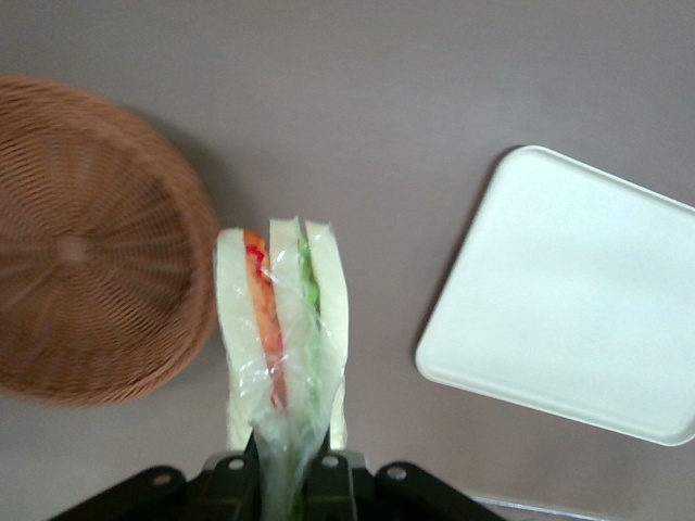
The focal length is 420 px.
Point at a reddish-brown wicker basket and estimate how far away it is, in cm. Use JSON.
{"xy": [92, 244], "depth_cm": 39.2}
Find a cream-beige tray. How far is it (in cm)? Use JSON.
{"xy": [576, 294], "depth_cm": 45.5}
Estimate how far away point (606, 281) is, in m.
0.453
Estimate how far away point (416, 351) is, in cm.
46.0
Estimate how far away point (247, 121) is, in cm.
38.2
